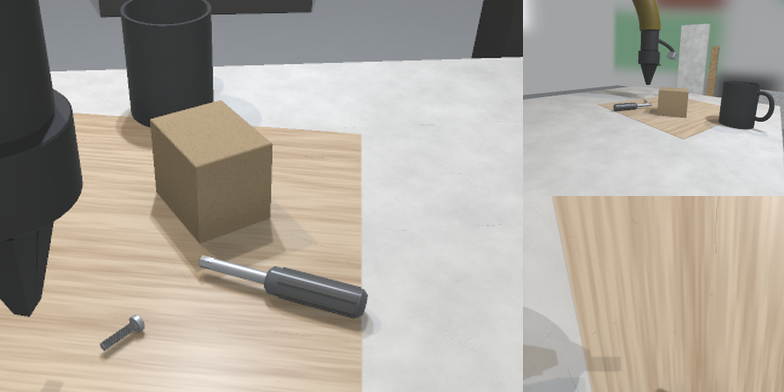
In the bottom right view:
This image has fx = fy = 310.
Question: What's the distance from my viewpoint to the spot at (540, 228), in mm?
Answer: 157 millimetres from the camera.

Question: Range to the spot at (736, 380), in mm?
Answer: Roughly 191 millimetres from the viewpoint.

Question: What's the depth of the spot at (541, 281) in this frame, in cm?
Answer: The camera is 16.6 centimetres from the spot at (541, 281).

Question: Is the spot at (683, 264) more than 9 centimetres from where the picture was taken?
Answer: Yes

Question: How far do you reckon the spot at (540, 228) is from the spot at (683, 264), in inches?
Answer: Around 3.0 inches.

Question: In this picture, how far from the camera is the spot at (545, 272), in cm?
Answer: Somewhere near 16.5 centimetres.

